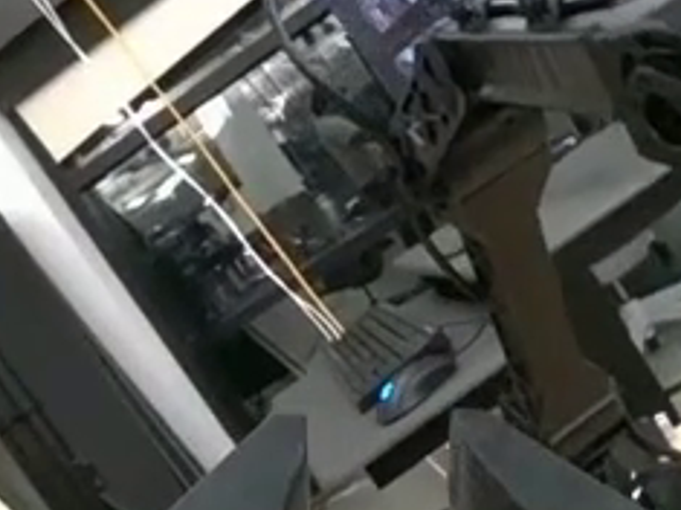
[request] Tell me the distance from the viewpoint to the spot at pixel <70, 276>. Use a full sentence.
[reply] Seen from the camera, the spot at pixel <70, 276> lies at a depth of 142.0 in.
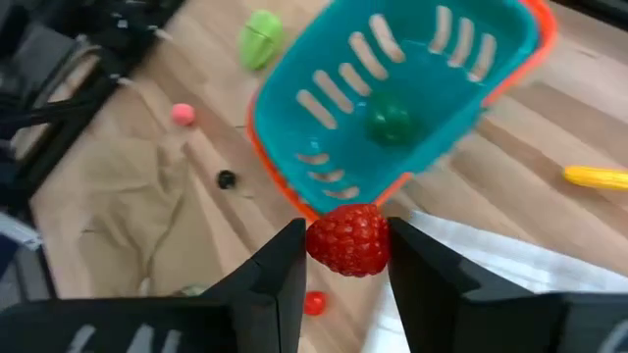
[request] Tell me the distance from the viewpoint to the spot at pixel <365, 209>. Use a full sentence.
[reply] Seen from the camera, the spot at pixel <365, 209> lies at a depth of 3.9 in.
